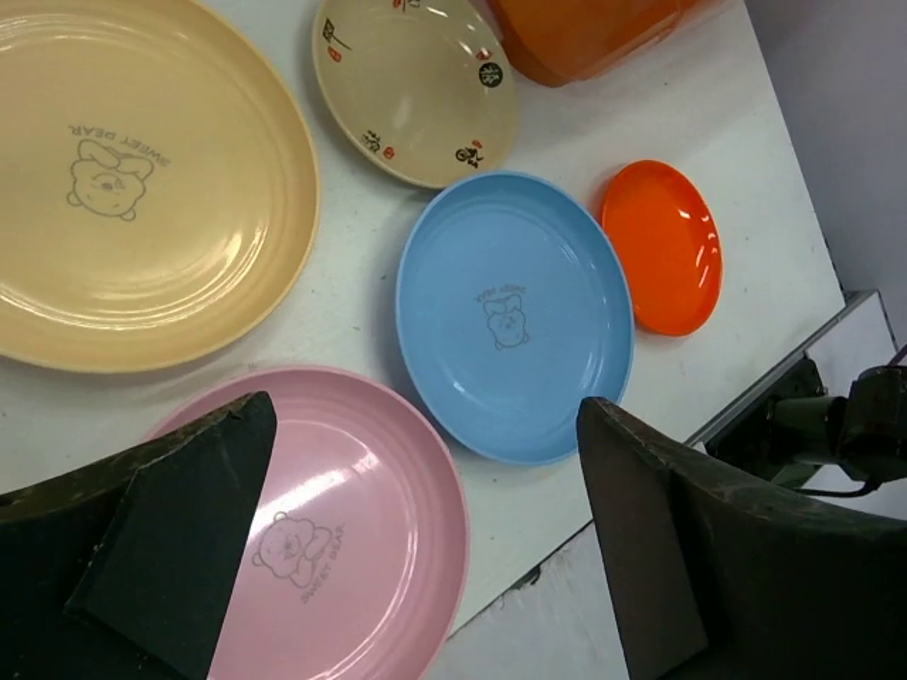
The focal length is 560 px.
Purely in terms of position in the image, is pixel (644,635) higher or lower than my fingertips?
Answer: Lower
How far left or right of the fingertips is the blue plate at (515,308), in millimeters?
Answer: Right by 56 mm
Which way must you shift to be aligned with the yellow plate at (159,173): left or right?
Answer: Left
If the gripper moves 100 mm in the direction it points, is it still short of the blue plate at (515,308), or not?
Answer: Yes
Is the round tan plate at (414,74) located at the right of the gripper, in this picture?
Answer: No
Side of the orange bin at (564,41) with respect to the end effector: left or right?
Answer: Right
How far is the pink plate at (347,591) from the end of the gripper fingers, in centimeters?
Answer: Around 21 cm
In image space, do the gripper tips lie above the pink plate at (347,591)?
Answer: Yes
